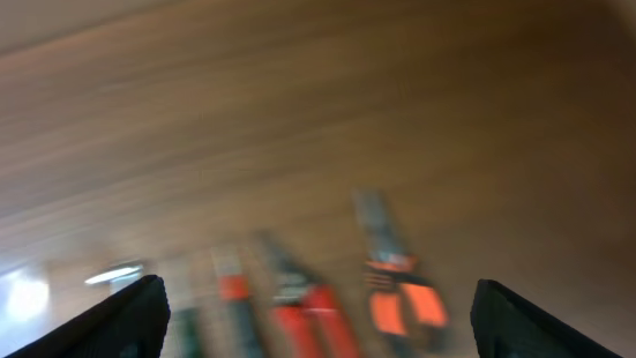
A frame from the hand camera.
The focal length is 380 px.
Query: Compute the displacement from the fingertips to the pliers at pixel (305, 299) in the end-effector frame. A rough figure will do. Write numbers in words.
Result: one centimetre left, twenty centimetres down and nineteen centimetres forward
